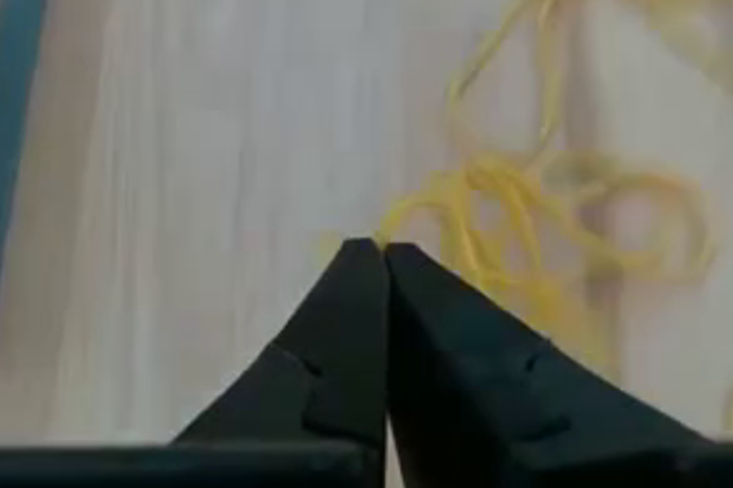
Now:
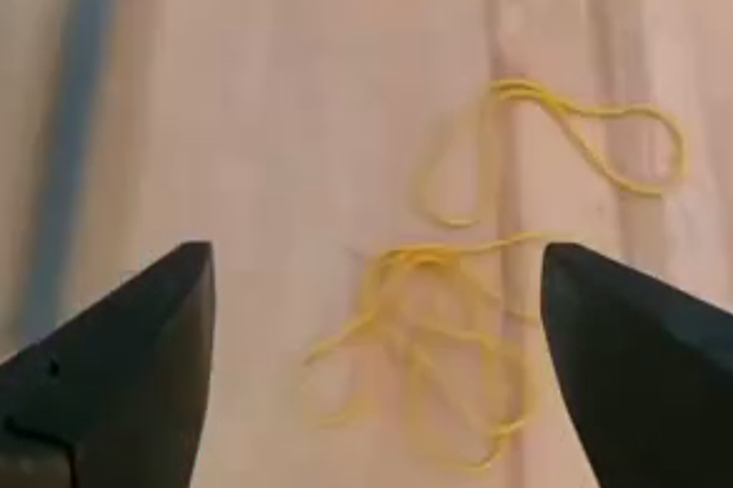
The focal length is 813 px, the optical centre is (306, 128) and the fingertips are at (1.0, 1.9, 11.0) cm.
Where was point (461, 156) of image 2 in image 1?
[510, 68]
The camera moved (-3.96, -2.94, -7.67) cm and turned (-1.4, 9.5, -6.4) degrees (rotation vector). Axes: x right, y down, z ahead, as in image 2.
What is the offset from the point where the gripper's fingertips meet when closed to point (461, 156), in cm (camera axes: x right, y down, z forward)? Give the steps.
Same point in image 1: (510, 68)
Lens distortion: small
With the camera's turn undone = (510, 68) rotated by (1.4, -9.5, 6.4) degrees = (378, 65)
Shift in y = 65 − 156 = -91 px
Pixels from centre = 65 − 128 = -63 px
Depth = (focal length × move down − pixels from centre × move ahead) ÷ shift = (813 × (-2.94) − (-63) × (-7.67)) ÷ (-91) = (-2390.22 − 483.21) ÷ (-91) = -2873.43 ÷ (-91) = 31.6 cm
Right of the camera = (x − centre x) × depth ÷ focal length = (461 − 306) × 31.6 ÷ 813 = 6.0 cm
Down from the camera = (y − centre y) × depth ÷ focal length = (156 − 128) × 31.6 ÷ 813 = 1.1 cm
Offset = (right, down, depth) − fingertips = (6.0, 1.1, 31.6) − (1.0, 1.9, 11.0) = (5.0, -0.8, 20.6) cm
Would closing now pinch that exact spot? no
